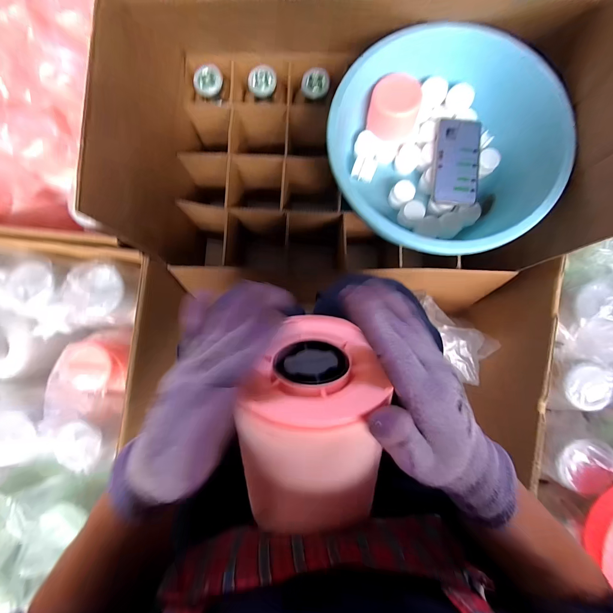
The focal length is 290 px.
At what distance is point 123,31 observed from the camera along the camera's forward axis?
0.41m

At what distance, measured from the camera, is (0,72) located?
536 mm

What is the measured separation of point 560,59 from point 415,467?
66.6cm

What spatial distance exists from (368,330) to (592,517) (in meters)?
0.57

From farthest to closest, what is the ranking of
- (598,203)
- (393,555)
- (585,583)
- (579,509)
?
(579,509) > (598,203) > (585,583) > (393,555)

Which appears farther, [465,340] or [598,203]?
[465,340]

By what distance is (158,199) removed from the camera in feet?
1.69

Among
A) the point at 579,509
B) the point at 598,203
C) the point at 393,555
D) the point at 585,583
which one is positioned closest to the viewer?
the point at 393,555

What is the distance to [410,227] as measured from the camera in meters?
0.54

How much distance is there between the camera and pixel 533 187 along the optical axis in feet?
1.59

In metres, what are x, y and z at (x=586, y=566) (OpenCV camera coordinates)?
(0.232, 0.215, 0.239)

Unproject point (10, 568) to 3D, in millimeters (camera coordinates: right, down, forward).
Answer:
(-472, 417, 460)

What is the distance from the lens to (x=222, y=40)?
663mm

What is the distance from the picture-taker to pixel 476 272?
1.924 feet

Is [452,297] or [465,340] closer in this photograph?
[465,340]

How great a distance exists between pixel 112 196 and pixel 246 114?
1.265 ft

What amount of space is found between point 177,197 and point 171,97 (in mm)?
198

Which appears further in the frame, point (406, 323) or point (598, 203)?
point (598, 203)

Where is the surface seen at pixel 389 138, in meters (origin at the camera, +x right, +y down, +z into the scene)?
(0.152, -0.308, 0.530)

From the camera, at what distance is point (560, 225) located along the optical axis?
1.514ft

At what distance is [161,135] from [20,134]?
0.23 m

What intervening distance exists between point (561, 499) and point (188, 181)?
90.6 centimetres

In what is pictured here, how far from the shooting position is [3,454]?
1.535 feet
